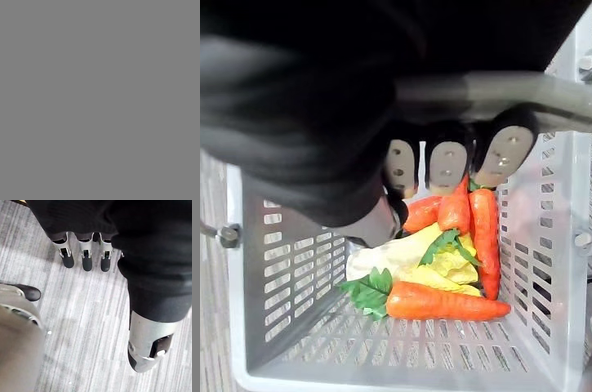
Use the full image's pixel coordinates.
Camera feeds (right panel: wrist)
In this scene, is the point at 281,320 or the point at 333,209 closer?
the point at 333,209

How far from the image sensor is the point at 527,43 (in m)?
0.062

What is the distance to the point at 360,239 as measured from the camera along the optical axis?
100 mm

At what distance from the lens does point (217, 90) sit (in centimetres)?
4.4

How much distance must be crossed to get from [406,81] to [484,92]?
2.2 centimetres

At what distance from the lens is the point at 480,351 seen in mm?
228

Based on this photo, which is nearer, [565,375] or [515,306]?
[565,375]

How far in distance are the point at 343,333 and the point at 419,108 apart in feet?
0.830

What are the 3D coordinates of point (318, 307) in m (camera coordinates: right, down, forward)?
(-0.094, 0.137, 0.299)

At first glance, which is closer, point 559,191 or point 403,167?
point 403,167

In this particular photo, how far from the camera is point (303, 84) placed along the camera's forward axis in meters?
0.047

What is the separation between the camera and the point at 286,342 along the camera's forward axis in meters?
0.253

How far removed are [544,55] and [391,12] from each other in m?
0.042

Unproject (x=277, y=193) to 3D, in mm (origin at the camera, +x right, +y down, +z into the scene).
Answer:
(-32, -1, 67)

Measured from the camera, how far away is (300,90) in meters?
0.047

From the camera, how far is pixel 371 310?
11.78 inches

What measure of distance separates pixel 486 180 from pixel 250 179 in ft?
0.276
